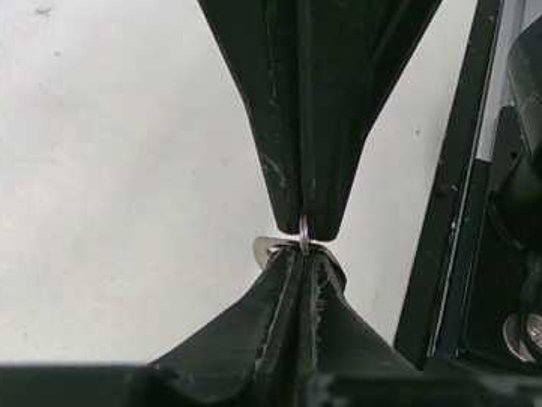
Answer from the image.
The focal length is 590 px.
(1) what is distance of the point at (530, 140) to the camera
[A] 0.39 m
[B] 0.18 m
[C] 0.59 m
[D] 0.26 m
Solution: D
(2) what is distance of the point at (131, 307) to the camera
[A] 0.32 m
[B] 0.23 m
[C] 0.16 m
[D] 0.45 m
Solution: A
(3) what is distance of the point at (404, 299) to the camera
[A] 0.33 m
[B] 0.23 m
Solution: A
